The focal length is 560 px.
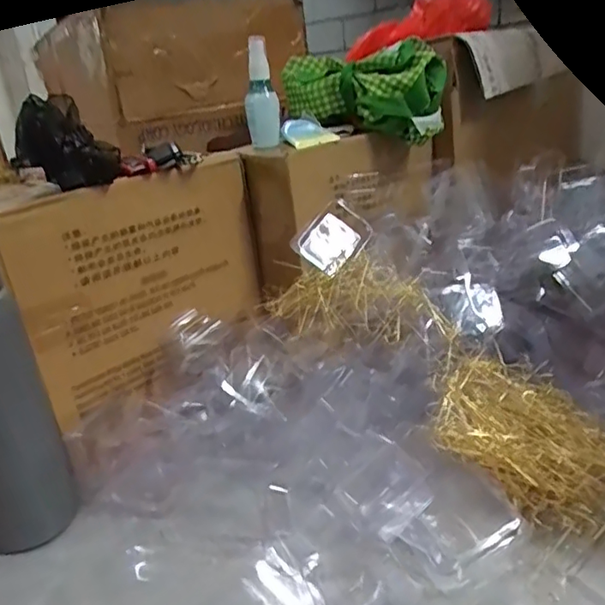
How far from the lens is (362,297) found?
1.878 ft

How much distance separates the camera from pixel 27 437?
0.487 m

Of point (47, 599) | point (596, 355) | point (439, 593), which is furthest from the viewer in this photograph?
point (596, 355)

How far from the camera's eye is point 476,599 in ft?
1.294

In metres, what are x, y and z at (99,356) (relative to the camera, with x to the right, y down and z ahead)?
(-0.213, 0.057, 0.592)

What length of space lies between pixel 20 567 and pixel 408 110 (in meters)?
0.621

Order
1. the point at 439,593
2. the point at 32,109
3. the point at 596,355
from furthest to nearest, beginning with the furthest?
the point at 596,355 > the point at 32,109 > the point at 439,593

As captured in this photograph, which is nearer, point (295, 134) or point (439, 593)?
point (439, 593)

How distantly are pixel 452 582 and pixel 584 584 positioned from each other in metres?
0.092

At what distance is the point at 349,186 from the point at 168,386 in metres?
0.320

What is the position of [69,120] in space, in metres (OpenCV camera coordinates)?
(-0.243, -0.190, 0.588)

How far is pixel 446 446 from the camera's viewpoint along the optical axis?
46.2cm

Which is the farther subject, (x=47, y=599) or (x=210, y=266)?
(x=210, y=266)

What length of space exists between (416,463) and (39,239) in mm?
393

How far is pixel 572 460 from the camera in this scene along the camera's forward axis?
0.437 meters

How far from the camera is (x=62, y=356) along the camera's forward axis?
22.30 inches

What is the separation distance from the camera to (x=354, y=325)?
579 mm

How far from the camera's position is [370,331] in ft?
1.866

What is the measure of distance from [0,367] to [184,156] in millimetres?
283

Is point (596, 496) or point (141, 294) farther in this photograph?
point (141, 294)

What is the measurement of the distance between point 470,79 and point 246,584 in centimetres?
67.3

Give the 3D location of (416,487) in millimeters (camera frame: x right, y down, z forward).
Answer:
(94, 151, 461)

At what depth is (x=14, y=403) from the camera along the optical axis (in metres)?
0.466
